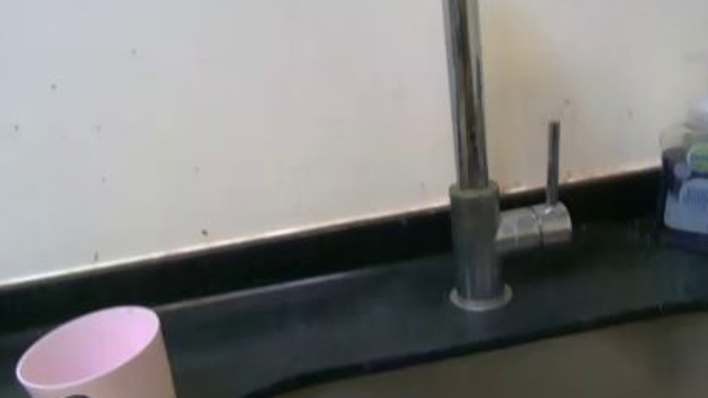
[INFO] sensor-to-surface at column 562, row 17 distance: 49.3 cm
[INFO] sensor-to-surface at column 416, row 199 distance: 52.7 cm
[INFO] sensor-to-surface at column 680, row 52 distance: 51.0 cm
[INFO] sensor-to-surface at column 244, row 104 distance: 49.1 cm
